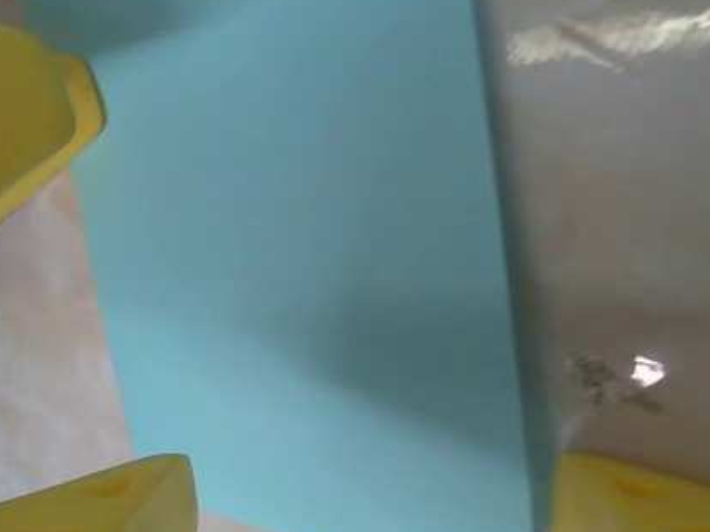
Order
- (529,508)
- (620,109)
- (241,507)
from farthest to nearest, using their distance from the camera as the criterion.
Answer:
(241,507), (529,508), (620,109)

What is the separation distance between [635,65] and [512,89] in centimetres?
1.5

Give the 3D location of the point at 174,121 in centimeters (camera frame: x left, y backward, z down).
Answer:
(3.1, -11.6, -2.5)

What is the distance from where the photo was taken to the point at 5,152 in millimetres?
72

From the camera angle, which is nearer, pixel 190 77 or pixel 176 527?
pixel 176 527

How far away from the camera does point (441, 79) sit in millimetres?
86

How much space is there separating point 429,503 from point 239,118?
0.07m

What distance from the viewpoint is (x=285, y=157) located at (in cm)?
10.5

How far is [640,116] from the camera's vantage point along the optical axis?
0.242 feet

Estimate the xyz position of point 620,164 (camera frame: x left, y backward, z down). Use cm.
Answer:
(-3.1, -7.7, -1.2)

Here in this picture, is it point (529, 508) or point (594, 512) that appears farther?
point (529, 508)

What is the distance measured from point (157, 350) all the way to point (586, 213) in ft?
0.31

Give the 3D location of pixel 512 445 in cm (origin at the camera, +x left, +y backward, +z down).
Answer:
(-2.3, -9.7, 2.6)

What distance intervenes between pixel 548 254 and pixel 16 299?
13.8 cm

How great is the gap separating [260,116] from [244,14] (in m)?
0.02

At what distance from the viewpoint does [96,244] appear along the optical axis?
141mm

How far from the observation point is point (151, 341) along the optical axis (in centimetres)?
14.1

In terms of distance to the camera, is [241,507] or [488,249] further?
[241,507]

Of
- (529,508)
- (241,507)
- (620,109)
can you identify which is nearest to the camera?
(620,109)

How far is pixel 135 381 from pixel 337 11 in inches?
3.73

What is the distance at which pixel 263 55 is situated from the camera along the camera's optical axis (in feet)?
0.33

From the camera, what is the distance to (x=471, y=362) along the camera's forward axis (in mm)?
97

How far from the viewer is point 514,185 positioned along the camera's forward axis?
8.5 centimetres
